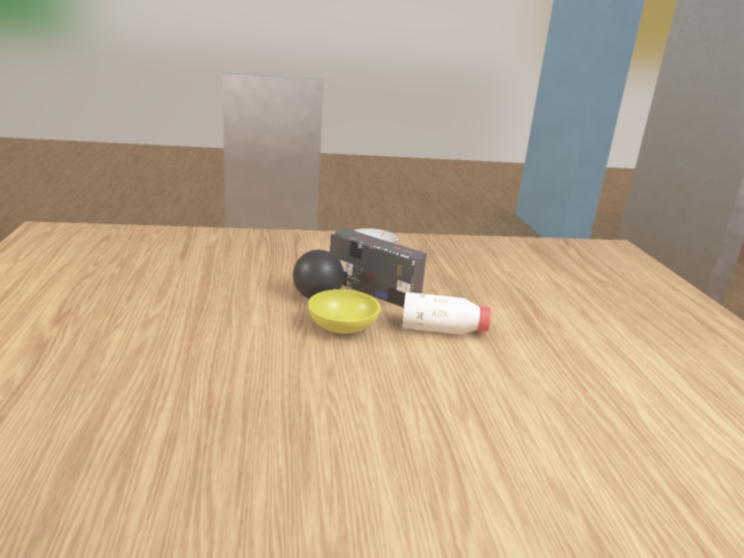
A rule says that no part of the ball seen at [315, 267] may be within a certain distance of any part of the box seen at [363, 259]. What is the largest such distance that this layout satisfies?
23 mm
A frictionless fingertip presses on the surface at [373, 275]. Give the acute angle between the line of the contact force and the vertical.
90 deg
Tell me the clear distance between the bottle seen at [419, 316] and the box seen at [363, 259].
25 mm
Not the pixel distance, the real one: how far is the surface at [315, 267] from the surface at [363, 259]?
80 mm
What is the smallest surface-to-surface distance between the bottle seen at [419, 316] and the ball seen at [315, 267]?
85 mm
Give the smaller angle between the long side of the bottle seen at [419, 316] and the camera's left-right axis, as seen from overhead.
5 deg
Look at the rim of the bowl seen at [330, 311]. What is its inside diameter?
80 mm
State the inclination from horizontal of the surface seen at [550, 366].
0 deg
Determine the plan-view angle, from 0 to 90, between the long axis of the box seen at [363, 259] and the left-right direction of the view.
35 deg
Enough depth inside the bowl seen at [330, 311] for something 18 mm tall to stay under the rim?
yes
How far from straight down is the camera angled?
67 deg
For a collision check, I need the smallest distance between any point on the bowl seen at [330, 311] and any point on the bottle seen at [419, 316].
28 mm
